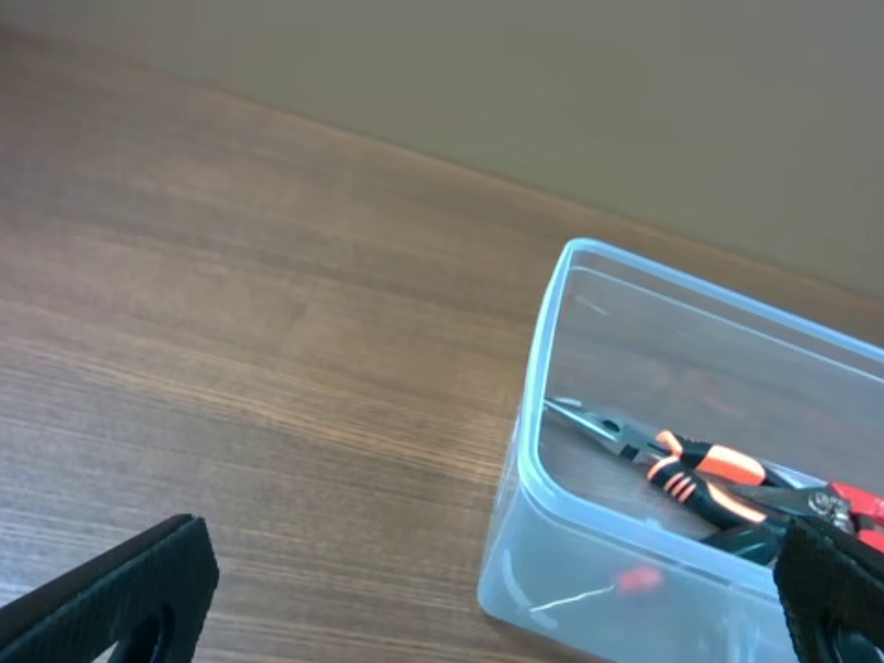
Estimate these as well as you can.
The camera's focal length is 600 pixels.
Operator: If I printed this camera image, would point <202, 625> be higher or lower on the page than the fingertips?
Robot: Point <202, 625> is lower in the camera image.
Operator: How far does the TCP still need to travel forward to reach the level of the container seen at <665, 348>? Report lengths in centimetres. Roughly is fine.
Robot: Still 24 centimetres.
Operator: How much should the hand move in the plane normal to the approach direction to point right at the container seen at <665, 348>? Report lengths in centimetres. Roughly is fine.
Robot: The gripper should go 10 centimetres to the right and 9 centimetres down.
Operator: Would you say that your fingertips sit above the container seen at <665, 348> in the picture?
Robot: No.
